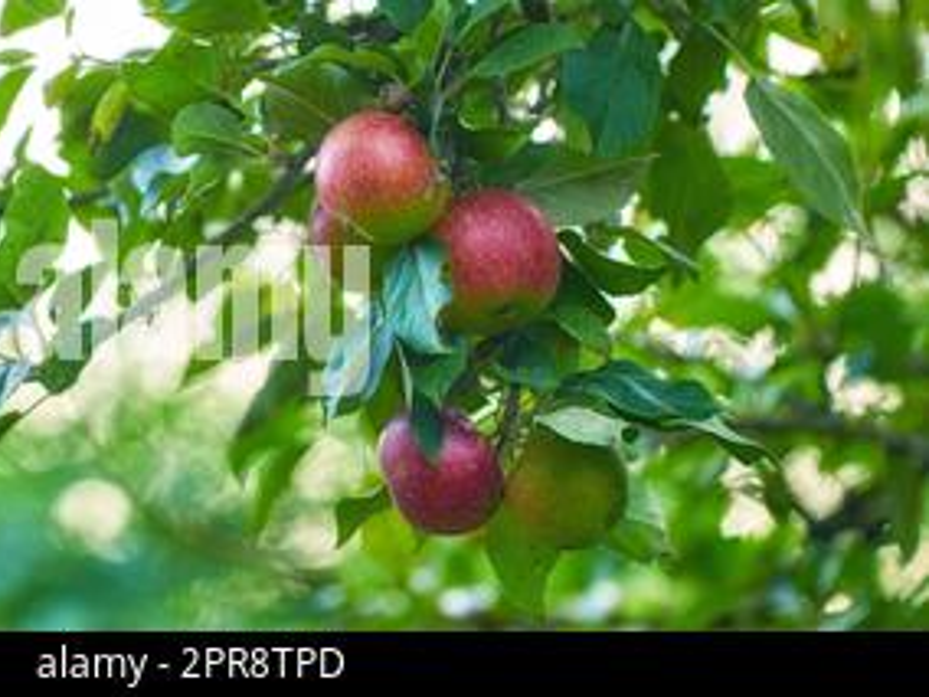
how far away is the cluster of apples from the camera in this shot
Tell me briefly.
Around 1.61 m.

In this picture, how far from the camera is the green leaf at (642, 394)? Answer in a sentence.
I'd estimate 1.59 m.

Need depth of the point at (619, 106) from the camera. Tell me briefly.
1.69 m from the camera.

